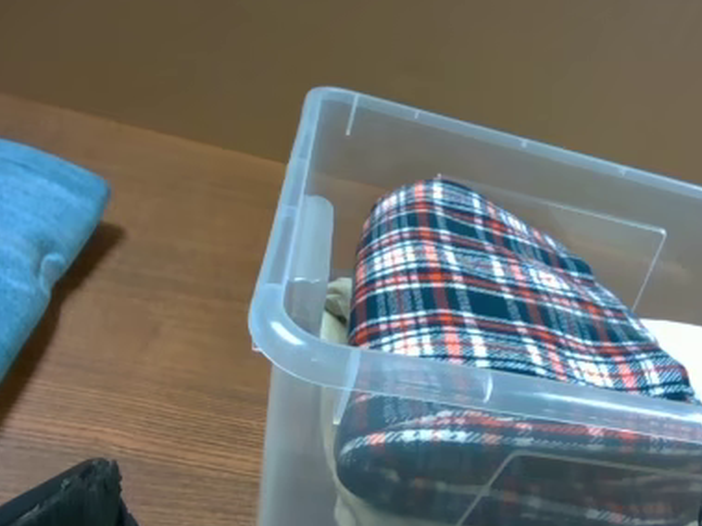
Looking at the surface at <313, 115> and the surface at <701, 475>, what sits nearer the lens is the surface at <701, 475>.
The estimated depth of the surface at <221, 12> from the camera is 0.546 meters.
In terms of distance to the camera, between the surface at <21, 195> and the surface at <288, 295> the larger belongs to the surface at <21, 195>.
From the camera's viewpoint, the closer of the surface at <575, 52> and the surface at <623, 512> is the surface at <623, 512>.
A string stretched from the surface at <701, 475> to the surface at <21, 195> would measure 0.386 meters.
